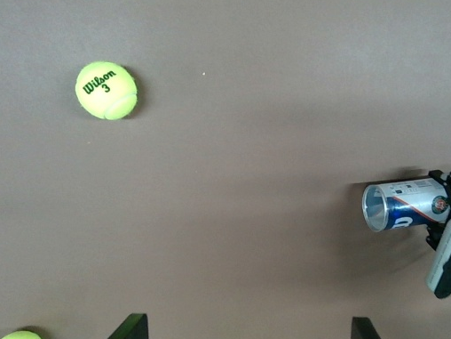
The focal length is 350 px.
Q1. To group a napkin with the tennis ball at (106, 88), which side of the photo, right or left, should it be placed on?
A1. left

Q2. Which side of the image has the tennis ball in it, right or left?
A2. left

